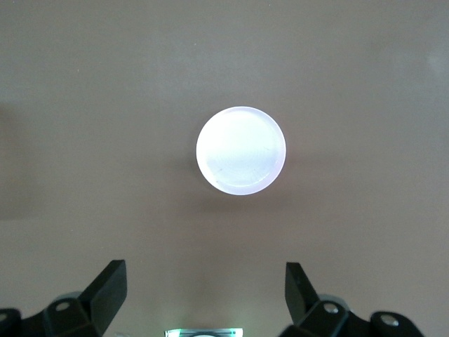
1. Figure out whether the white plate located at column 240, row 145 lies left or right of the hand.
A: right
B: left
A: right
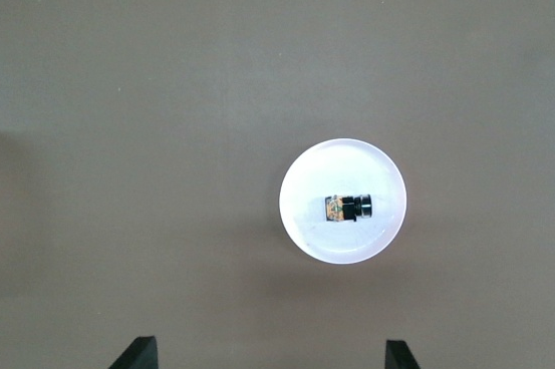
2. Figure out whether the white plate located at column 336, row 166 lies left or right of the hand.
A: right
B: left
A: right
